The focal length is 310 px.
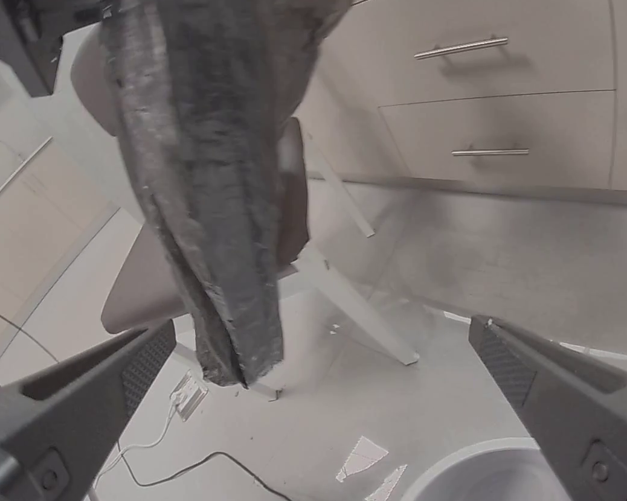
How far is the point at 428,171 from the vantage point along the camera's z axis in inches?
28.05

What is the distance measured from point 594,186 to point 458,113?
0.310m

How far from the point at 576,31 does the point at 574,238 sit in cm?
43.9

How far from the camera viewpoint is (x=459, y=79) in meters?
0.454

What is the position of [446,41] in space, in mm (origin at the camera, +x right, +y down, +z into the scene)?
(219, -324, 404)

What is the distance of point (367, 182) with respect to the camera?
102.3 centimetres

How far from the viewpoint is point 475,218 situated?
28.76 inches

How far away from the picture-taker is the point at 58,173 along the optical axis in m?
1.906

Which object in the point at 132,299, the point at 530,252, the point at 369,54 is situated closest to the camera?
the point at 132,299

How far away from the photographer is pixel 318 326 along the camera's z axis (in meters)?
0.811

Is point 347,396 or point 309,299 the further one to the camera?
point 309,299

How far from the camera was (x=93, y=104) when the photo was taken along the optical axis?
1.680 feet

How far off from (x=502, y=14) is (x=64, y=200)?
108.56 inches

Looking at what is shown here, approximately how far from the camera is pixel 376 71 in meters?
0.535

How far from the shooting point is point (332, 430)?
0.633 m

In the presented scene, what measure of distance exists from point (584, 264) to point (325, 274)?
54.2 cm

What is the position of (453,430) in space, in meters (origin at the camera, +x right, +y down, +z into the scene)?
(0.242, 0.333, 0.519)

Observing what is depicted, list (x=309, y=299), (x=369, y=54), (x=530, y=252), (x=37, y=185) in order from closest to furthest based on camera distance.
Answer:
(x=369, y=54) → (x=530, y=252) → (x=309, y=299) → (x=37, y=185)

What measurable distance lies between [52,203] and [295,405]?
2.360 metres

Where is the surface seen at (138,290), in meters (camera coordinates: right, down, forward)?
(-0.250, 0.066, 0.428)

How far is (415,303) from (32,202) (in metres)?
2.568

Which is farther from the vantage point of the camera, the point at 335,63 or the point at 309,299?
the point at 309,299

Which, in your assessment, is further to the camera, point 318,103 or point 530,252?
point 318,103
